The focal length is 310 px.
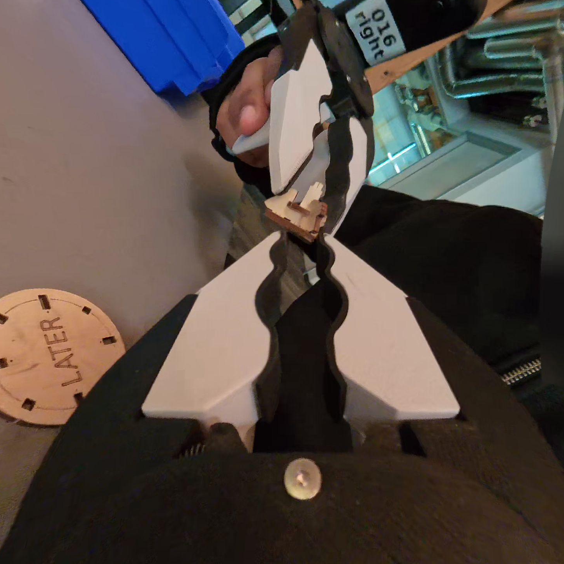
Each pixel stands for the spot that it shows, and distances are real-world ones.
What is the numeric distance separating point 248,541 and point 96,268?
152 mm

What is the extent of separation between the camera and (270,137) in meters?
0.14

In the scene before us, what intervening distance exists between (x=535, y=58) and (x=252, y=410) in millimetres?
3335

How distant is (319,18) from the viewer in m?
0.17

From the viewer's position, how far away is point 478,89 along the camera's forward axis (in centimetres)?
295.7

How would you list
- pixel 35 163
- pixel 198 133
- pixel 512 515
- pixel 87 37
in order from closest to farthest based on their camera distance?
pixel 512 515, pixel 35 163, pixel 87 37, pixel 198 133

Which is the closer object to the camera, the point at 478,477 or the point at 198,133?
the point at 478,477

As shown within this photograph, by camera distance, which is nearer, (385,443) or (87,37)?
(385,443)

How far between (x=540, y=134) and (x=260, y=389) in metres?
3.74

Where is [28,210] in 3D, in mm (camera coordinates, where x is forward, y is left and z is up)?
(147, 111, 32)

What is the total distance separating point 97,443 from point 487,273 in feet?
0.91

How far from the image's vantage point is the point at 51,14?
0.796ft

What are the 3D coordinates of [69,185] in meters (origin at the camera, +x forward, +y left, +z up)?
(0.175, 0.111, 0.052)

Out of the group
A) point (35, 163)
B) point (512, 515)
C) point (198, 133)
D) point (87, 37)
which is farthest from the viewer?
point (198, 133)

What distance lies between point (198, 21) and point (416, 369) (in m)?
0.37

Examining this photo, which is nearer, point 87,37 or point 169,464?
point 169,464

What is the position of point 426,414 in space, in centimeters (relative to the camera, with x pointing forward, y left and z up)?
(6.3, -3.0, -2.7)

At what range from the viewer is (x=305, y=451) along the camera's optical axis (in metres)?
0.19

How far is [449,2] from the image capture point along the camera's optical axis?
16.5cm

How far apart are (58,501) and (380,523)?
5.1 centimetres

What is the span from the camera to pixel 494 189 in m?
2.65

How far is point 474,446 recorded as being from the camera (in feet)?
0.19

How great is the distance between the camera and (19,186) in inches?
5.89
